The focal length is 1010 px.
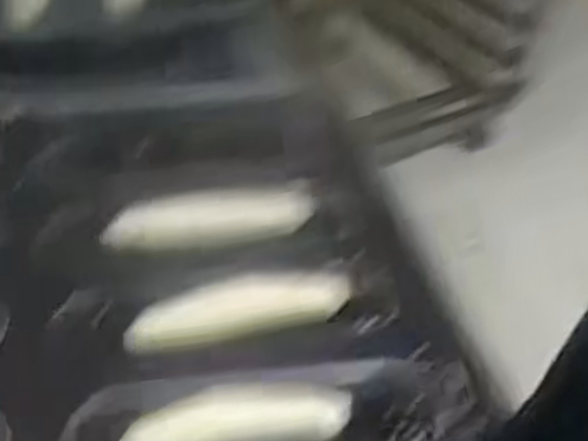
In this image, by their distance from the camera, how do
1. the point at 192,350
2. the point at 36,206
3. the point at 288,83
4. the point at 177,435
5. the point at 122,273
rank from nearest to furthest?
the point at 177,435
the point at 192,350
the point at 122,273
the point at 36,206
the point at 288,83

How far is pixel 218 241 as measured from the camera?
2.301 feet

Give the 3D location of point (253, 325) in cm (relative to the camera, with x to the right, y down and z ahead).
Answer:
(-2.5, 6.5, 62.0)

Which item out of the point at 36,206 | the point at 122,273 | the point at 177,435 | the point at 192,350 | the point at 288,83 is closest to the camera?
the point at 177,435

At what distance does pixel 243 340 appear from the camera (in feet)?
2.005

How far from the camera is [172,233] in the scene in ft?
2.273

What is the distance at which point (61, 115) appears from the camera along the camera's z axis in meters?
0.782

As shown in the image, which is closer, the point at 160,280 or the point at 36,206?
the point at 160,280

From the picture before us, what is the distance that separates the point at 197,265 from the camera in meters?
0.686

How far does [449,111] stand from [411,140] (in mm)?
135

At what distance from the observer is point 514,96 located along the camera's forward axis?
8.417 feet

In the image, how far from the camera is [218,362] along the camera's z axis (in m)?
0.593

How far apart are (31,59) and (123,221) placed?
31.9 cm

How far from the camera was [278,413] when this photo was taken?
56.3 centimetres

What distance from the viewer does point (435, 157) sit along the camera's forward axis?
245.0 centimetres

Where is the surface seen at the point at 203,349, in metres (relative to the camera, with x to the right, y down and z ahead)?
(-0.055, 0.077, 0.602)

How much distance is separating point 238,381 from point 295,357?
4.0cm

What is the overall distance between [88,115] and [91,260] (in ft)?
0.538

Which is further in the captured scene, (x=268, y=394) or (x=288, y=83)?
(x=288, y=83)

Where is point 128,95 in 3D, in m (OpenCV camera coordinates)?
(-0.133, -0.101, 0.801)

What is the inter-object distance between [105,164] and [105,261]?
13.5cm

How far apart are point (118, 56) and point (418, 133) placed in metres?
1.541

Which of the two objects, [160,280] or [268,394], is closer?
[268,394]
